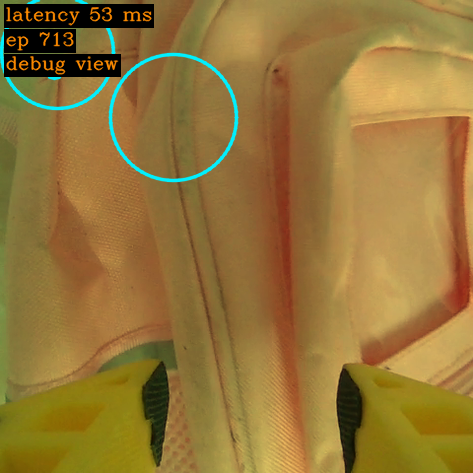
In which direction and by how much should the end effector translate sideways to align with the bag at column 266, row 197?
Right 0.004 metres.
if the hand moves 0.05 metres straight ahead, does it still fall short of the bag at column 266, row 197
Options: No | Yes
No
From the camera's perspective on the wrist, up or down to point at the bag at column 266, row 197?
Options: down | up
up
